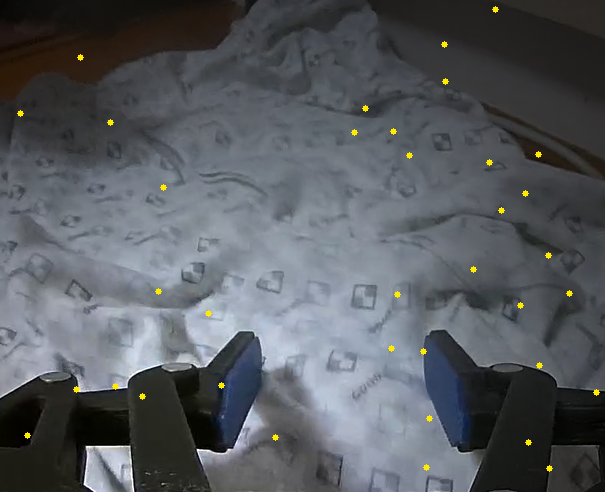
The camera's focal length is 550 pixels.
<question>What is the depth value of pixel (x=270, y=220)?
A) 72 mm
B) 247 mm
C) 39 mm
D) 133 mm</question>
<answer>B)</answer>
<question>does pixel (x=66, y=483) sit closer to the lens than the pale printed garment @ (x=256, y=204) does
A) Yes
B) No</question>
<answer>A)</answer>
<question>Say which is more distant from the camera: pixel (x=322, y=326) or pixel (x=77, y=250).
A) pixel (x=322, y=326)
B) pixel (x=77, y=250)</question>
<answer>B)</answer>
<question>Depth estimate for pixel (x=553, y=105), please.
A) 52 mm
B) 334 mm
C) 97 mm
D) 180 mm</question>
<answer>B)</answer>
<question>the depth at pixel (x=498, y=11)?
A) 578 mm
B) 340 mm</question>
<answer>B)</answer>
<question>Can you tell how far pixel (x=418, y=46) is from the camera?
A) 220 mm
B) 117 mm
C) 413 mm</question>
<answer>C)</answer>
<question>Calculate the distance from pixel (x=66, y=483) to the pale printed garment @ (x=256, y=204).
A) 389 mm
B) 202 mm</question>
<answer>B)</answer>
